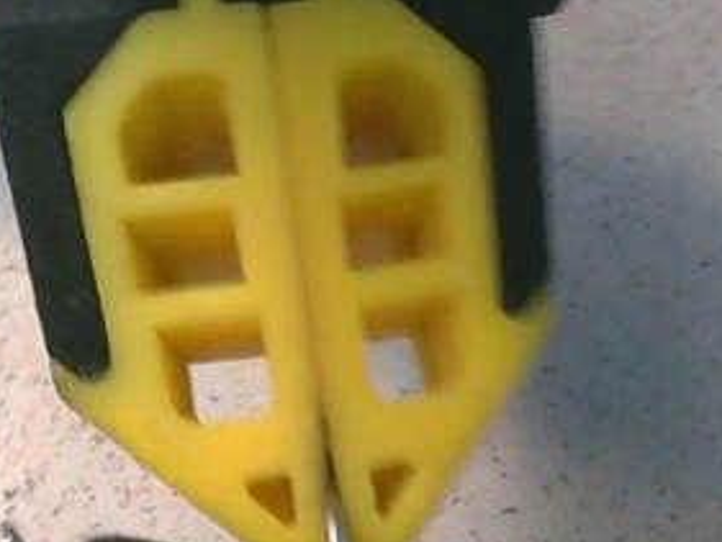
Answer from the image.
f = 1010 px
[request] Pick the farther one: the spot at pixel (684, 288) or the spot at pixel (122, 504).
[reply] The spot at pixel (684, 288) sits farther back.
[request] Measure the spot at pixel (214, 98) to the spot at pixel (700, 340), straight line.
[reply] Estimated: 29.9 cm.
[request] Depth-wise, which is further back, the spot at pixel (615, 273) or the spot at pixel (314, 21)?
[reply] Farther: the spot at pixel (615, 273)
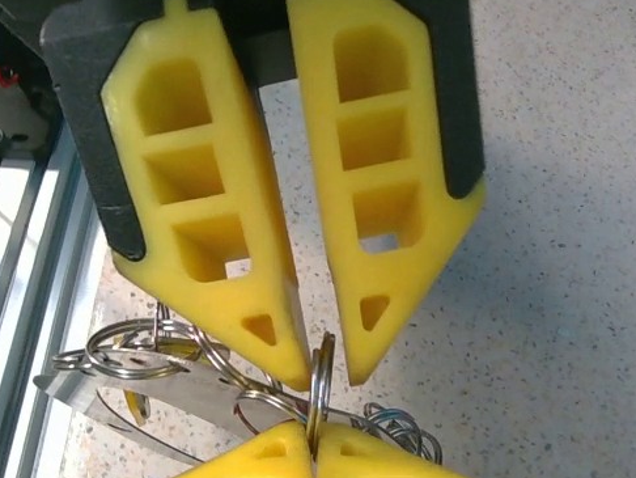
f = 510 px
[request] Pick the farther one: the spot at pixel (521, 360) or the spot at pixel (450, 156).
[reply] The spot at pixel (521, 360) sits farther back.
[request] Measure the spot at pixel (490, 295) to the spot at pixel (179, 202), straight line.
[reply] Estimated: 27.2 cm.
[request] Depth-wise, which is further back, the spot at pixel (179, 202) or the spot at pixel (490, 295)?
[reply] Farther: the spot at pixel (490, 295)
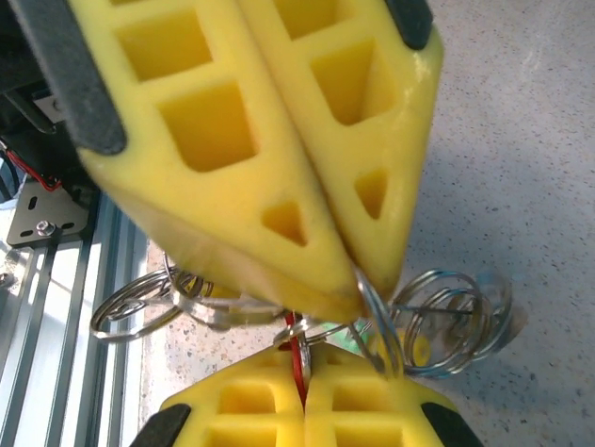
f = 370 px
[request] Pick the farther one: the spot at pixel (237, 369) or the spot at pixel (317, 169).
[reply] The spot at pixel (237, 369) sits farther back.
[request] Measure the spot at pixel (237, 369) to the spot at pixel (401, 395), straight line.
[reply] Estimated: 3.3 cm.
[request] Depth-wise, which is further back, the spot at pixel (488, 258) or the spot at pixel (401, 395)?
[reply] Farther: the spot at pixel (488, 258)
